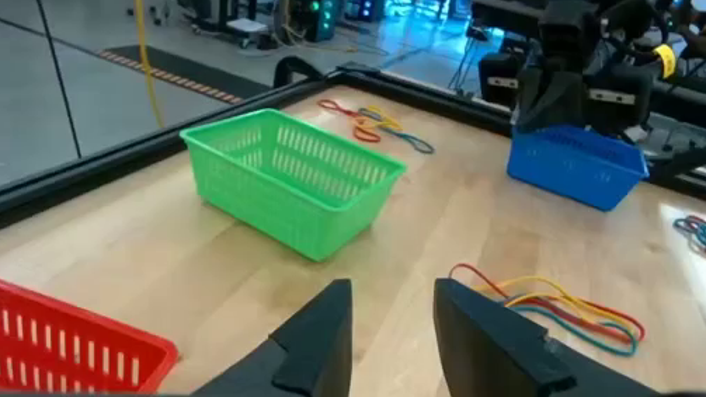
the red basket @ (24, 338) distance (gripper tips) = 180 millimeters
